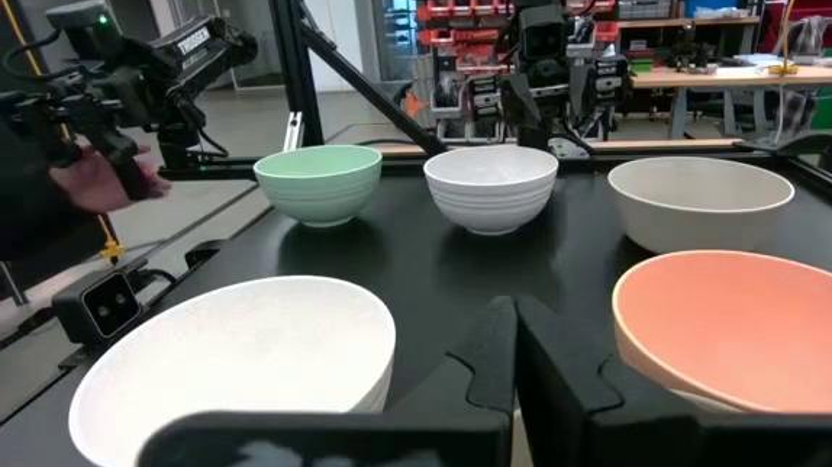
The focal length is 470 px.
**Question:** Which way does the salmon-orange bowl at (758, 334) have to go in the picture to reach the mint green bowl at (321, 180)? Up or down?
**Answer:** up

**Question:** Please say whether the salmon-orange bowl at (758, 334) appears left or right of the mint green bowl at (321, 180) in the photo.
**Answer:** right

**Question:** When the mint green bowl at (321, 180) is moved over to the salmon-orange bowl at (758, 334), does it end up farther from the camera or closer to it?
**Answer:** closer

